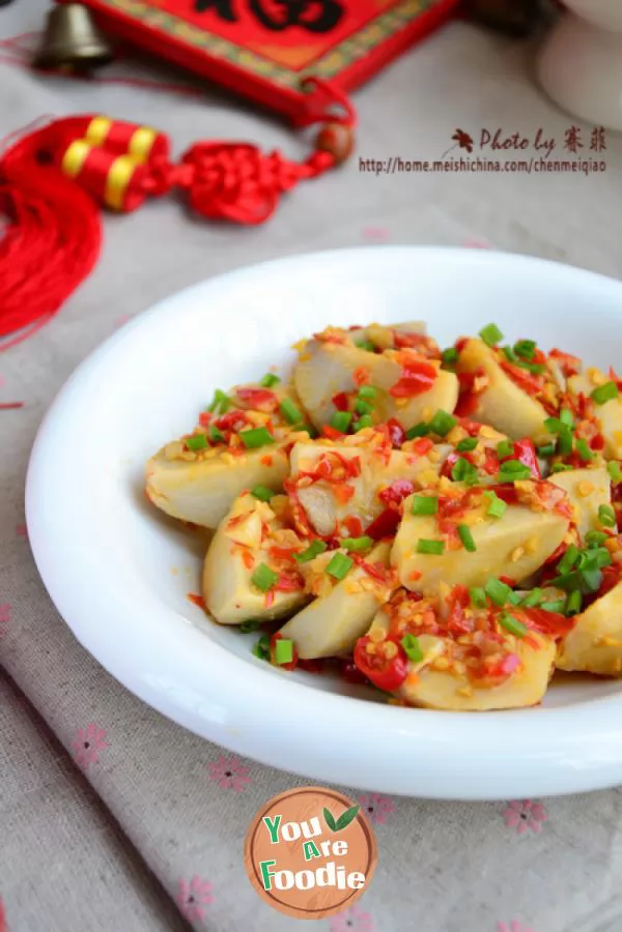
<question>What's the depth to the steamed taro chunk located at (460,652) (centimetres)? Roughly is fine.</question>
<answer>~37 cm</answer>
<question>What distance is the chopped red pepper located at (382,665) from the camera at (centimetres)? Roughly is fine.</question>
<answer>~37 cm</answer>
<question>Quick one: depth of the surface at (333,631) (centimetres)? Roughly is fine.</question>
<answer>~38 cm</answer>
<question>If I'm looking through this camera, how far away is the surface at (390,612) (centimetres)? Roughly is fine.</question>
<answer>~38 cm</answer>
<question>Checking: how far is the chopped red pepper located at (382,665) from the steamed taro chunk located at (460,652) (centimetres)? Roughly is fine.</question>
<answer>~2 cm</answer>
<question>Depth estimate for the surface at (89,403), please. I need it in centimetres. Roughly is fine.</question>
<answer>~43 cm</answer>
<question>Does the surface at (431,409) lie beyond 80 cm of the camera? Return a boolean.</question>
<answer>False</answer>
